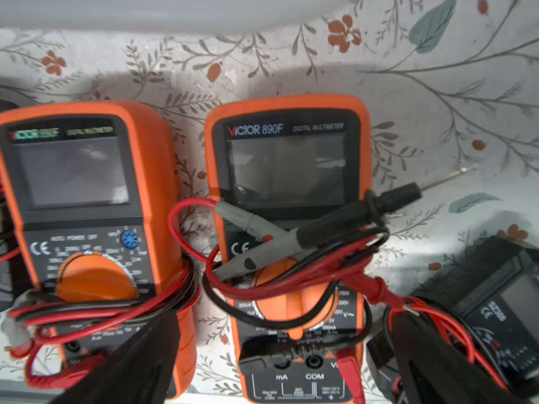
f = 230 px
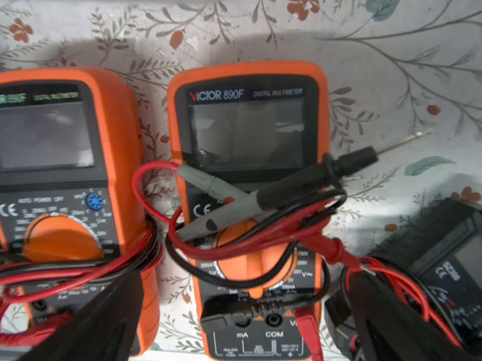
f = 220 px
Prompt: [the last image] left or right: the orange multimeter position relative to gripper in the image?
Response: Left.

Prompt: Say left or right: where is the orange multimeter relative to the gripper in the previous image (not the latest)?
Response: Left.

